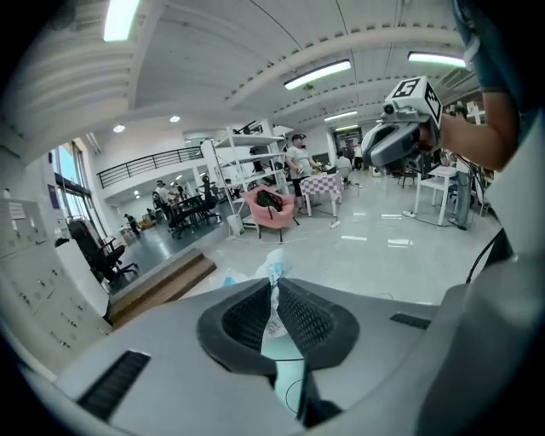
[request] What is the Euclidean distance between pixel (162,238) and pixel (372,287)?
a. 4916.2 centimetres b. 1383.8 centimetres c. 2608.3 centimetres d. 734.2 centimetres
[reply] d
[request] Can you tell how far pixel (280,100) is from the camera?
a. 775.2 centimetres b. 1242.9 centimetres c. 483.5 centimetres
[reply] c
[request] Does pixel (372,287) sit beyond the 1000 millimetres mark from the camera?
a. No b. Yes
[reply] b
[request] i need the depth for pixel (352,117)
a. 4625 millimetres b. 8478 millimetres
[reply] b
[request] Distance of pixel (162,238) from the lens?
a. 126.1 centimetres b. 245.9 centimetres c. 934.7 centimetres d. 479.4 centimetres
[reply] d
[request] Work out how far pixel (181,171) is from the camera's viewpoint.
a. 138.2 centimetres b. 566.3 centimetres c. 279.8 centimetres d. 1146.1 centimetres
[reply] d
